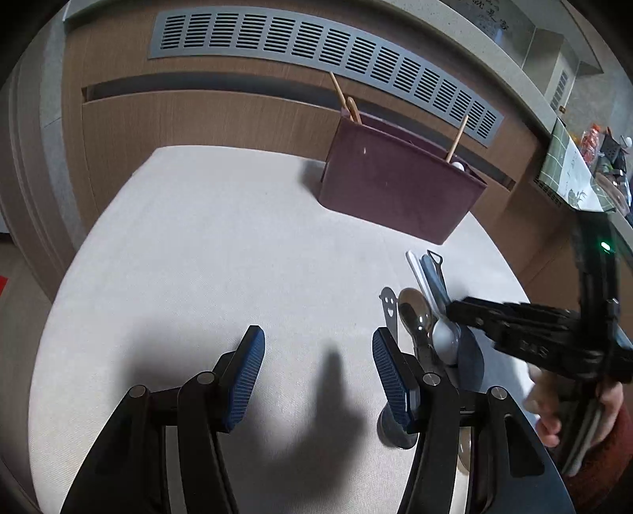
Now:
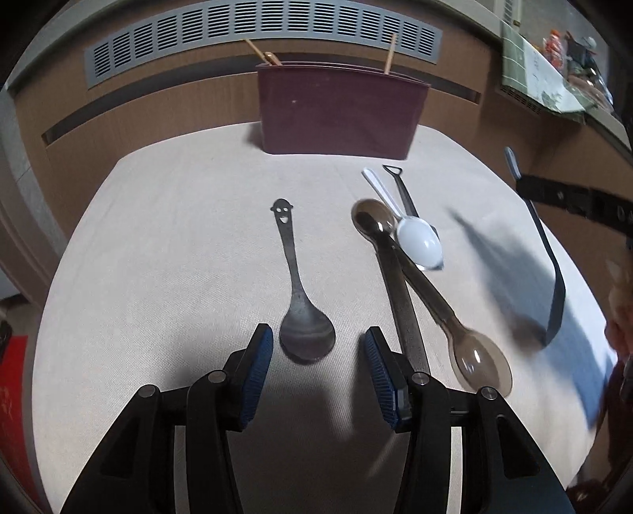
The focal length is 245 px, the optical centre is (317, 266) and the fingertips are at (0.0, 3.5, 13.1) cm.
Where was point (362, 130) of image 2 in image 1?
[417, 212]
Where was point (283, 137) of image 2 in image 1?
[343, 196]
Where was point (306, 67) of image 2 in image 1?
[384, 135]
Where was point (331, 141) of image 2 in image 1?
[385, 212]
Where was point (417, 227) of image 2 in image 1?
[450, 331]
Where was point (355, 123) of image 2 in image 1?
[411, 202]
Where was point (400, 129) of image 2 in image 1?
[448, 218]
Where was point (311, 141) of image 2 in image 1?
[368, 208]
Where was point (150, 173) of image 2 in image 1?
[196, 185]
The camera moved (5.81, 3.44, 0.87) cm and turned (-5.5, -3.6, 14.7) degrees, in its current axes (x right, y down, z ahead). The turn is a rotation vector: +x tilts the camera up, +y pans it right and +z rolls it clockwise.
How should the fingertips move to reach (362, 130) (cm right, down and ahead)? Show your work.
Same point in image 1: (417, 212)
Lens distortion: large, but it has little effect on this depth
Corrected for the turn = (417, 212) rotated by (5.5, 3.6, -14.7) degrees = (418, 158)
Shift in x = 418 - 362 = 56 px
Pixels from centre = 418 - 317 = 101 px
Depth = (focal length · move right - pixels from centre · move ahead) / shift = (245 · 5.81 - 101 · 0.87) / 56 = (1423.45 - 87.87) / 56 = 1335.58 / 56 = 23.8 cm
Right of the camera ≈ 5.1 cm
Down from the camera ≈ -15.1 cm
Offset = (right, down, depth) - fingertips = (5.1, -15.1, 23.8) - (0.0, 3.5, 13.1) = (5.1, -18.6, 10.7) cm
Would the fingertips close on that exact spot? no
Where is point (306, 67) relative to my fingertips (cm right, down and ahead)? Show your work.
Same point in image 1: (384, 135)
Lens distortion: too large to triangulate
Depth by eye ≈ 17.4 cm
Right of the camera ≈ -1.1 cm
Down from the camera ≈ -18.9 cm
Offset = (right, down, depth) - fingertips = (-1.1, -18.9, 17.4) - (0.0, 3.5, 13.1) = (-1.1, -22.4, 4.3) cm
Would the fingertips close on that exact spot? no
